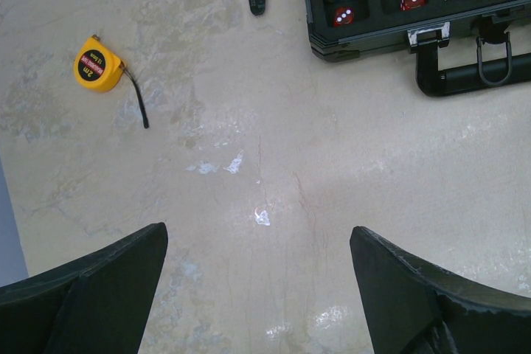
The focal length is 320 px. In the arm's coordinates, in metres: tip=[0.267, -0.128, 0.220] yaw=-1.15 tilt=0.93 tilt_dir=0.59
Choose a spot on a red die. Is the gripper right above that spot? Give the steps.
Red die: pixel (344, 14)
Going straight down, the gripper lands at: (308, 213)
Gap right in the image: about 0.041 m
Gap up in the image: about 0.194 m
Image right, in the arm's axes = (cos(yaw), sin(yaw)) = (cos(-1.15), sin(-1.15)) = (0.408, -0.913)
Image up, in the arm's axes = (-sin(yaw), cos(yaw)) = (0.913, 0.408)
Move = gap right * image right + gap up * image up = 0.041 * (0.408, -0.913) + 0.194 * (0.913, 0.408) = (0.194, 0.042) m
Target = tip + move = (0.267, -0.128) + (0.194, 0.042) = (0.461, -0.086) m
Distance to move = sqrt(0.194^2 + 0.042^2) = 0.198 m
Lined up (within 0.02 m)? 0.198 >= 0.02, so no
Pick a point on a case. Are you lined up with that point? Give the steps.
Case: pixel (386, 29)
Going straight down, the gripper lands at: (308, 213)
Gap right in the image: about 0.078 m
Gap up in the image: about 0.172 m
Image right, in the arm's axes = (cos(yaw), sin(yaw)) = (cos(-1.15), sin(-1.15)) = (0.408, -0.913)
Image up, in the arm's axes = (-sin(yaw), cos(yaw)) = (0.913, 0.408)
Move = gap right * image right + gap up * image up = 0.078 * (0.408, -0.913) + 0.172 * (0.913, 0.408) = (0.189, -0.001) m
Target = tip + move = (0.267, -0.128) + (0.189, -0.001) = (0.456, -0.129) m
Distance to move = sqrt(0.189^2 + (-0.001)^2) = 0.189 m
Lined up (within 0.02 m)? 0.189 >= 0.02, so no
